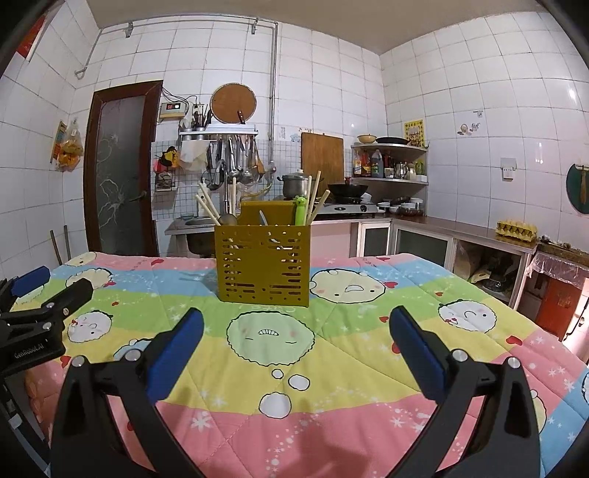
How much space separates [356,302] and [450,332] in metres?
0.159

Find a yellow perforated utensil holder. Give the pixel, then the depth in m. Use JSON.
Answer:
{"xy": [263, 265], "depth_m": 0.347}

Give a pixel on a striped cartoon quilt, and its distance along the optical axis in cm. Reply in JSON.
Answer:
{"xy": [331, 353], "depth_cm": 23.4}

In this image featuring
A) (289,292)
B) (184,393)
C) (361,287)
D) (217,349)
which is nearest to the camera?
(184,393)

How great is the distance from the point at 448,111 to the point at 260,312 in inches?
86.37

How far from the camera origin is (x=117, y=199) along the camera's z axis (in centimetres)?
132.1

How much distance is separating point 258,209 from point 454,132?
1981 mm

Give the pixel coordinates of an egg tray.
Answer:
(515, 230)

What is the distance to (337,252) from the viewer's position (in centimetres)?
153.6

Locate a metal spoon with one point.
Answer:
[228, 220]

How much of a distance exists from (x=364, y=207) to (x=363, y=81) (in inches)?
61.20

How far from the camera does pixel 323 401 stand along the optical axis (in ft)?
0.543

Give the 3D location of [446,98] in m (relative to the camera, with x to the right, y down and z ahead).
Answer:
(1.365, -1.295, 1.398)

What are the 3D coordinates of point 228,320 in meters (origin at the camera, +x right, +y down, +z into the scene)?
(-0.095, 0.112, 0.299)

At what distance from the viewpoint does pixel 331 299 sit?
366mm

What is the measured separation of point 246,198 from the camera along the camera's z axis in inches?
65.26

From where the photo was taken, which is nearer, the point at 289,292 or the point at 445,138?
the point at 289,292

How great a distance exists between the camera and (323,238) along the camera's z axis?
4.785 ft

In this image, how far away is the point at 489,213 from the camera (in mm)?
1281

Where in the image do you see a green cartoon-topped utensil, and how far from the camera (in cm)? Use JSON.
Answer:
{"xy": [301, 210], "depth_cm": 39.5}

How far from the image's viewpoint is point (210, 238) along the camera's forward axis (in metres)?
1.183

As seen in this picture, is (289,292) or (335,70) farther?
(335,70)
